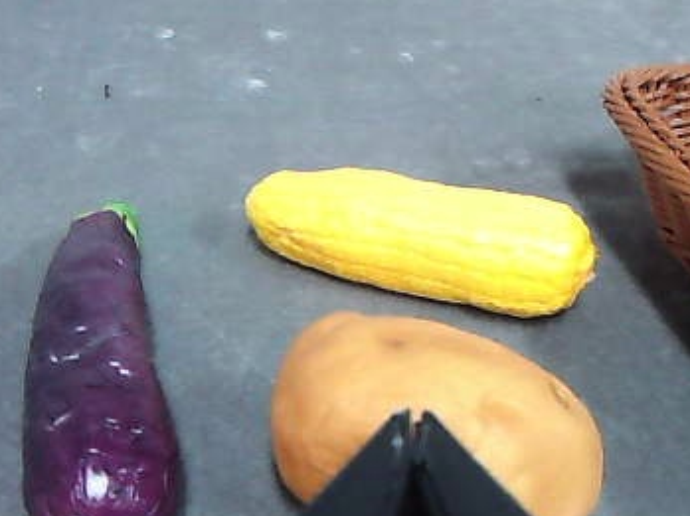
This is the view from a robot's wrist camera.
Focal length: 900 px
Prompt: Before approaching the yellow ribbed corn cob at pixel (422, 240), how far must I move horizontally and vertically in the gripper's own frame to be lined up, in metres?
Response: Right 0.004 meters, down 0.037 meters

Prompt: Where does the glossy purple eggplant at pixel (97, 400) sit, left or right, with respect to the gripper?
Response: Left

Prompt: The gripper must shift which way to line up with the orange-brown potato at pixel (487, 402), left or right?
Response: Right

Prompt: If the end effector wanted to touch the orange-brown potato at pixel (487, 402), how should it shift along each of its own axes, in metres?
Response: Right 0.019 meters, down 0.042 meters, forward 0.086 meters

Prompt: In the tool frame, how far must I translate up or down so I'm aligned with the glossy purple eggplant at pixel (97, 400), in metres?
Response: Down 0.048 meters

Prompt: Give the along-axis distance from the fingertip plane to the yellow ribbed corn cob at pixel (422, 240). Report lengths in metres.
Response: ~0.196 meters

